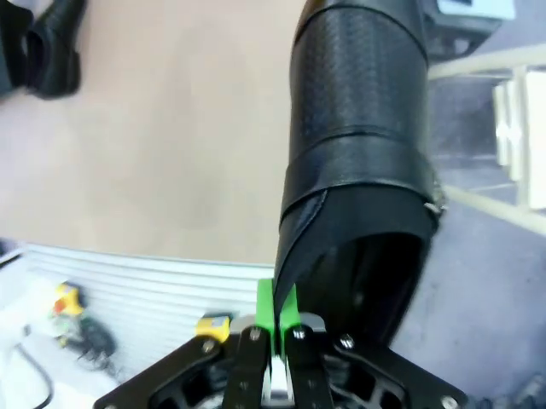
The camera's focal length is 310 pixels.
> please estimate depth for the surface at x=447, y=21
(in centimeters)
63.3 cm
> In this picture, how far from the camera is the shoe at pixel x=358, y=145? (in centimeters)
10.4 cm
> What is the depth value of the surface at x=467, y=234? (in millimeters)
1211 mm
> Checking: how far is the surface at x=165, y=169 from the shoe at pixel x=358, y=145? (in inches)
15.1 in
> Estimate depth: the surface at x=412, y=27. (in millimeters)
114 mm
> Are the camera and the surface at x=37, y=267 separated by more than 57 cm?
yep
